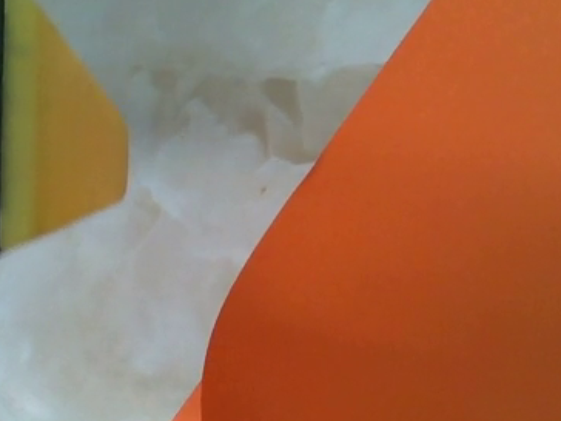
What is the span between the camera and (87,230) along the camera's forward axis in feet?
0.562

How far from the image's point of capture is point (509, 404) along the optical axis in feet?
0.398

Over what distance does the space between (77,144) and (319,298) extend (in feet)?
0.226

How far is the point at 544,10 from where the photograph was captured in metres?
0.136

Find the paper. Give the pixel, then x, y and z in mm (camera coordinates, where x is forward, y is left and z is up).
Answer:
(483, 287), at (128, -41, -16)

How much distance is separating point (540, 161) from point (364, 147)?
0.117 ft

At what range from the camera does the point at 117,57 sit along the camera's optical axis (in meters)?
0.180

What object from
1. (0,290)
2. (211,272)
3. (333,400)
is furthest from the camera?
(0,290)

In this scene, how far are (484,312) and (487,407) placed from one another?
0.019 meters

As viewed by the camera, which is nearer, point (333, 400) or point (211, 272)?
point (333, 400)

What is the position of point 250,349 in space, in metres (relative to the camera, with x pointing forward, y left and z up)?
(0.135, 0.007, -0.031)

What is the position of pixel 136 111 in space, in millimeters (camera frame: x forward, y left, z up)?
(173, 41, 28)

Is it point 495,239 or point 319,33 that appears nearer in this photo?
point 495,239

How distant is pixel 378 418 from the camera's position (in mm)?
126

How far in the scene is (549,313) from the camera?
0.405ft

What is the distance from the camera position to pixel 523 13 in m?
0.137

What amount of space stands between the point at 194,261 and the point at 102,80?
65 mm

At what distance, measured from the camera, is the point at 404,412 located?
12.5 centimetres
